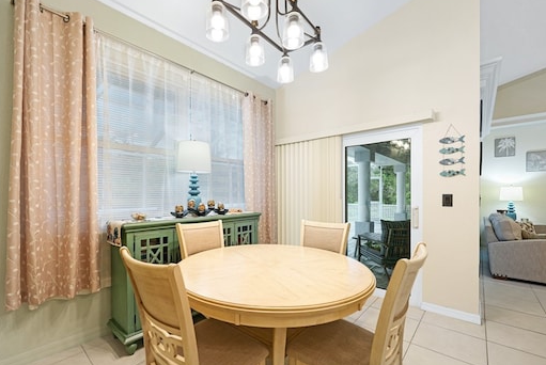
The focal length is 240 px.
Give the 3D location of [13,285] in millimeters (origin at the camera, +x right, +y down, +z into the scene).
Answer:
(-1628, 647, 1320)

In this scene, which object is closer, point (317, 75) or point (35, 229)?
point (35, 229)

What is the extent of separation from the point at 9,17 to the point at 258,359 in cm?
258

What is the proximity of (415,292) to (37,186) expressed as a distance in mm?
3471

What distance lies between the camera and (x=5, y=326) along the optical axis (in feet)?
4.54

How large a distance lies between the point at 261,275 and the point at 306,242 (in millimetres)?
1023

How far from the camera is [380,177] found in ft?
9.98

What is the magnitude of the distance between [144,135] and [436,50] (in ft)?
9.63

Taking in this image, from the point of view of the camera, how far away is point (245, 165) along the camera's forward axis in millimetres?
3109

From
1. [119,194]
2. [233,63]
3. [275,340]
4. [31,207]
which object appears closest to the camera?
[275,340]

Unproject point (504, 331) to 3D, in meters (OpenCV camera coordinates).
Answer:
(1.95, 1.28, 2.21)

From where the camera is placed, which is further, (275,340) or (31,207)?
(31,207)

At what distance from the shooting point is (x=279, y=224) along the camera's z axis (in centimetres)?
365

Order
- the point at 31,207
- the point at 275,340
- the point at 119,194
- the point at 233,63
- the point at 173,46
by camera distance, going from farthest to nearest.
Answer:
1. the point at 233,63
2. the point at 173,46
3. the point at 119,194
4. the point at 31,207
5. the point at 275,340

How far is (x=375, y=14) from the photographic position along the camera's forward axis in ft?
9.53

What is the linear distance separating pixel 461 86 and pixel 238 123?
7.42 feet

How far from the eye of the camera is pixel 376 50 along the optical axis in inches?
119

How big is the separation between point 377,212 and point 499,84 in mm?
4373

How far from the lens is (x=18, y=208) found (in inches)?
53.7

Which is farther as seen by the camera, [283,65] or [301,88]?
[301,88]

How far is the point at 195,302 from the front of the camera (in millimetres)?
1013

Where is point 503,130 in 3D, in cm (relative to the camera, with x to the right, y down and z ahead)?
(488, -106, 586)

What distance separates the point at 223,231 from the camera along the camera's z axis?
2.42 meters
